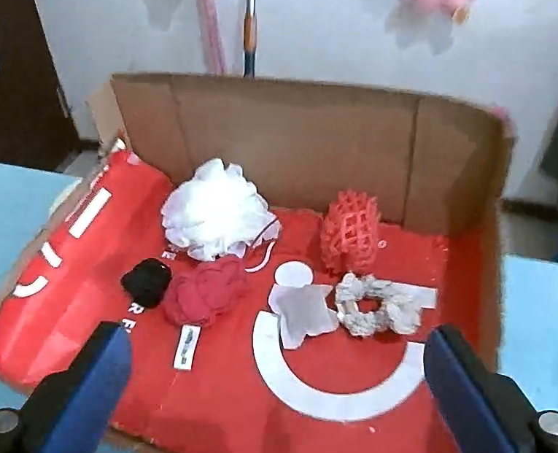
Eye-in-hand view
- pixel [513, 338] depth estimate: 12.6 inches
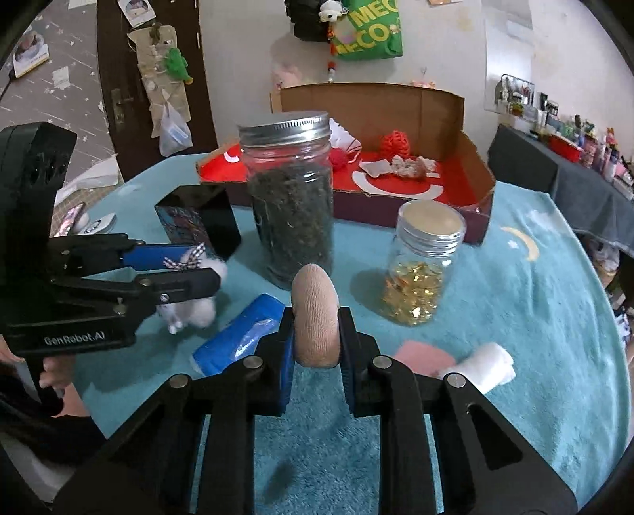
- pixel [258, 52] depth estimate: 42.8 inches
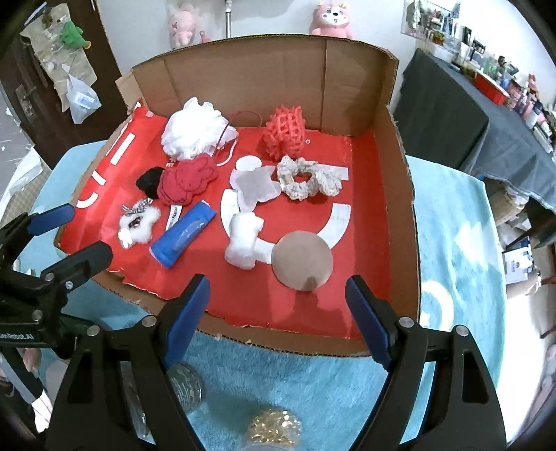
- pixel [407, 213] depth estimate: 5.3 inches
